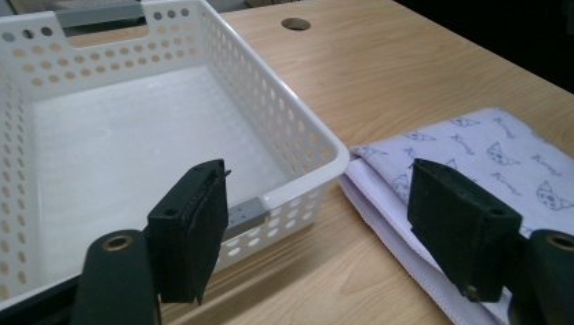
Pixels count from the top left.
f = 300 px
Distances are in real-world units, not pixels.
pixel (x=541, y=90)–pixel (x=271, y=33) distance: 394 mm
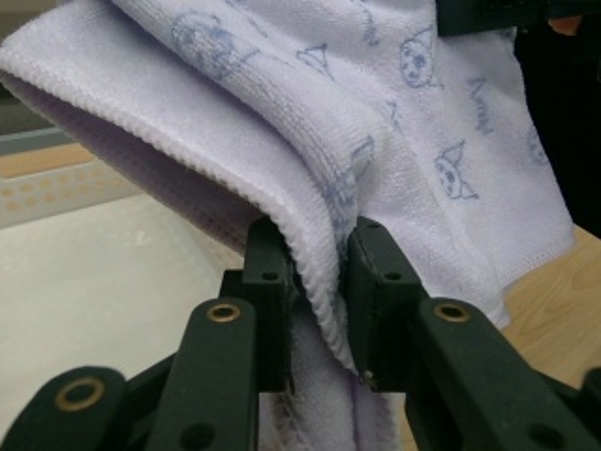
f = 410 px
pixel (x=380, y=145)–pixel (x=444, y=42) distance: 100 mm
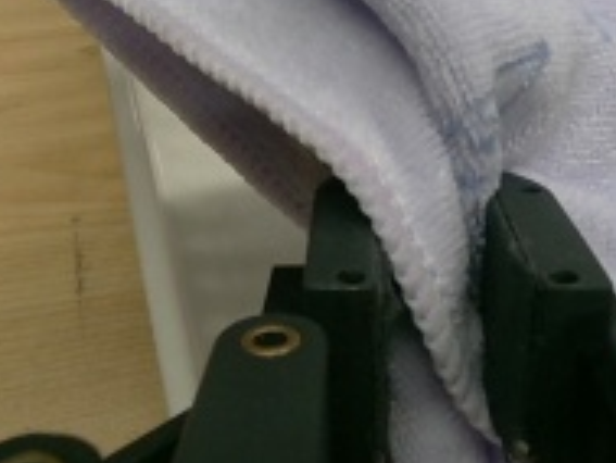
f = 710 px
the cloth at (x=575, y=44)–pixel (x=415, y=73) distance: 37 mm
